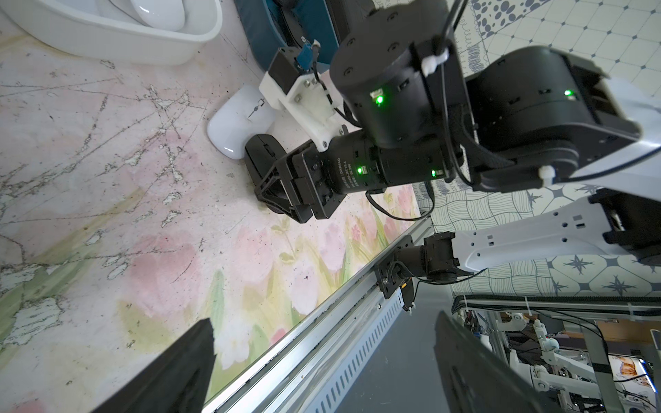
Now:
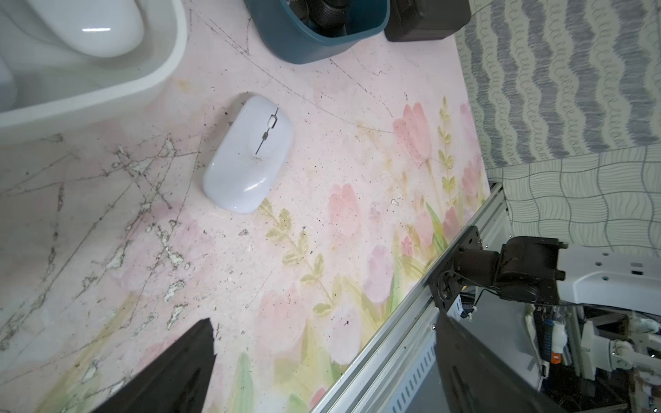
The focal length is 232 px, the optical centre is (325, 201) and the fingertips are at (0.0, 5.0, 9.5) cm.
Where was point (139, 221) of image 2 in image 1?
[155, 139]
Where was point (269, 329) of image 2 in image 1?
[242, 258]
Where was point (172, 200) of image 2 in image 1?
[181, 133]
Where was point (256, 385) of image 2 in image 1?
[227, 303]
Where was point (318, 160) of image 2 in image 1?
[289, 144]
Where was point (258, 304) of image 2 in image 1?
[236, 234]
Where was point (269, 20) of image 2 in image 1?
[262, 46]
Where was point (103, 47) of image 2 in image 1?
[156, 22]
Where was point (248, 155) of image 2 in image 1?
[243, 116]
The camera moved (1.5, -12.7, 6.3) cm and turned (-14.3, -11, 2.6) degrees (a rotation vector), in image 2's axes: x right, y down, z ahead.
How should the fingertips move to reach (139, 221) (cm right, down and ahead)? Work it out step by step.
Match in image 1: (155, 139)
Lens distortion: small
Without the rotation = (155, 139) rotated by (14.3, 11, -2.6) degrees = (200, 90)
Disparity in y = 90 - 221 = -131 px
Pixels from centre = 90 - 201 = -111 px
Depth = (focal length * move down - pixels from centre * move ahead) / disparity = (232 * (-12.7) - (-111) * 6.3) / (-131) = (-2946.4 - (-699.3)) / (-131) = -2247.1 / (-131) = 17.2 cm
Right of the camera = (x - centre x) * depth / focal length = (139 - 325) * 17.2 / 232 = -13.8 cm
Down from the camera = (y - centre y) * depth / focal length = (221 - 201) * 17.2 / 232 = 1.5 cm
Offset = (right, down, depth) - fingertips = (-13.8, 1.5, 17.2) - (0.0, 5.0, 9.5) = (-13.8, -3.5, 7.7) cm
Between the fingers? no
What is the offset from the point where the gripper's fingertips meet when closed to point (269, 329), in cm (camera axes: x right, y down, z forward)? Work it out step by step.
Match in image 1: (242, 258)
Lens distortion: small
Without the rotation = (242, 258) rotated by (14.3, 11, -2.6) degrees = (293, 200)
Disparity in y = 200 - 329 = -129 px
Pixels from centre = 200 - 201 = -1 px
Depth = (focal length * move down - pixels from centre * move ahead) / disparity = (232 * (-12.7) - (-1) * 6.3) / (-129) = (-2946.4 - (-6.3)) / (-129) = -2940.1 / (-129) = 22.8 cm
Right of the camera: about -5.5 cm
Down from the camera: about 11.8 cm
Offset = (right, down, depth) - fingertips = (-5.5, 11.8, 22.8) - (0.0, 5.0, 9.5) = (-5.5, 6.8, 13.3) cm
Between the fingers? no
